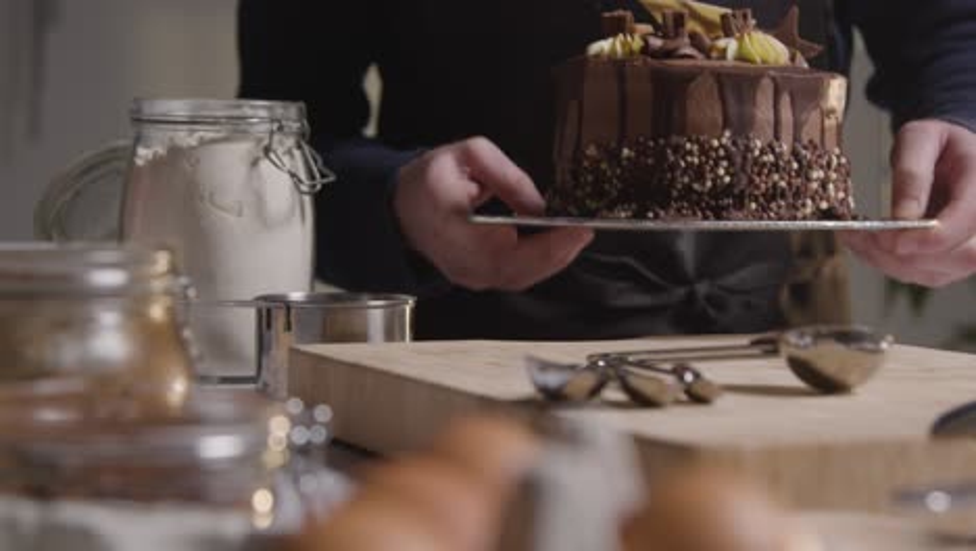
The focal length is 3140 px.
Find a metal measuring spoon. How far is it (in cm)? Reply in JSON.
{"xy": [799, 353], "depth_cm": 156.3}
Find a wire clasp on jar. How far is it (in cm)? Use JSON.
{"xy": [307, 157], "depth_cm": 188.9}
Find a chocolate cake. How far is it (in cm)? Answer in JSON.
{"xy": [699, 126], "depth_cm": 195.2}
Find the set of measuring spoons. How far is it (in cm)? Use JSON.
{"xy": [647, 368], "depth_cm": 156.9}
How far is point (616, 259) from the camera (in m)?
2.257
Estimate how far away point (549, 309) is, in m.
2.253
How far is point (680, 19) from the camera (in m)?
1.974
